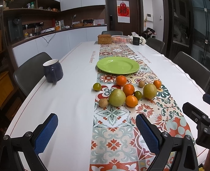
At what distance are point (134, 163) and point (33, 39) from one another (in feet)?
4.295

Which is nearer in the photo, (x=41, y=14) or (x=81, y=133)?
(x=81, y=133)

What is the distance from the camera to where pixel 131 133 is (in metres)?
0.195

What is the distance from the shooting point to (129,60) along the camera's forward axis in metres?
0.520

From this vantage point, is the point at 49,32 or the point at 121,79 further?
the point at 49,32

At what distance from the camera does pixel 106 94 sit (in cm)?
31.1

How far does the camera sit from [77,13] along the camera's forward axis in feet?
5.699

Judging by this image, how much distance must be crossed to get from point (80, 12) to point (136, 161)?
2.566 m

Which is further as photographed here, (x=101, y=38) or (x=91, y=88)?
(x=101, y=38)

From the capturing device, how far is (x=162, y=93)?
1.015 feet

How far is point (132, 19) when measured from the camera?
1995 mm

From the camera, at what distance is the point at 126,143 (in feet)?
0.580

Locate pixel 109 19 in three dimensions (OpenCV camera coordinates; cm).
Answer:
(14.7, -166.0, 196.8)

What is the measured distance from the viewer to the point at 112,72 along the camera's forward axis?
0.398 m

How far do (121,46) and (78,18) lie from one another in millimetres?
1721

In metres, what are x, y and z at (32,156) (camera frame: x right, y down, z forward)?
(-0.046, 0.047, 0.034)

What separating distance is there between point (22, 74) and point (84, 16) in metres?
2.183
